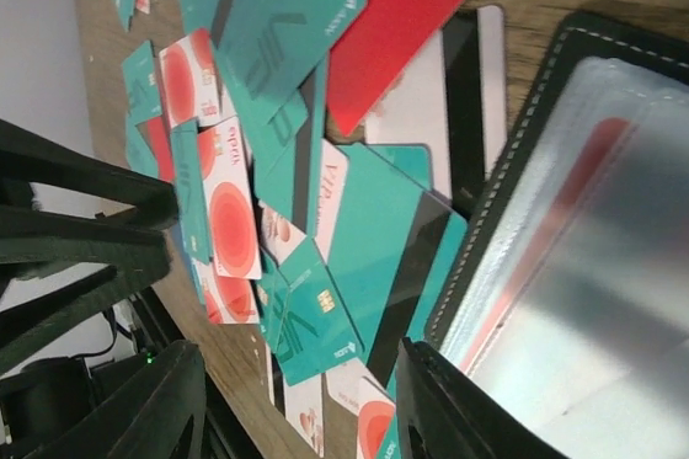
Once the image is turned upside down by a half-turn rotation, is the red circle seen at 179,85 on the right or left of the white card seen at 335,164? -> right
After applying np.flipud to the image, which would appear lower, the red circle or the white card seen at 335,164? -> the red circle
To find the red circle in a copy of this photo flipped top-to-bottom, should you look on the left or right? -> left
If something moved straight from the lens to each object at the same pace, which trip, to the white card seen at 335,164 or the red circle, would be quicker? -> the white card
